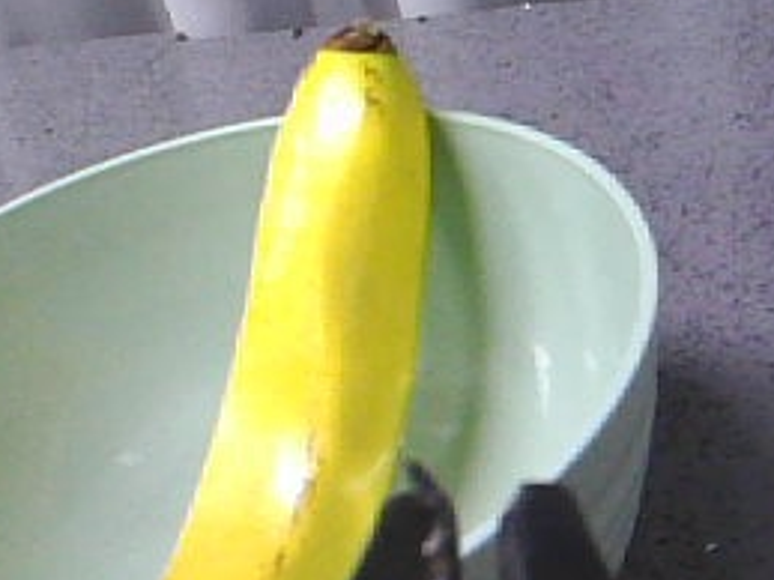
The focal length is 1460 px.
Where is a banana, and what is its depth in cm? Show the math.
Position in the image: (303, 458)
Endpoints: (234, 359), (404, 417)
Size in pixels = sqrt((404 - 234)^2 + (417 - 359)^2) = 180 px
Actual size ≈ 4.2 cm
Distance from the camera = focal length * actual size / size in pixels = 1460 * 4.2 / 180 = 34.1 cm
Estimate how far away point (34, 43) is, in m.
0.792
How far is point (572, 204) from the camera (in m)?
0.332
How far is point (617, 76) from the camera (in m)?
0.593
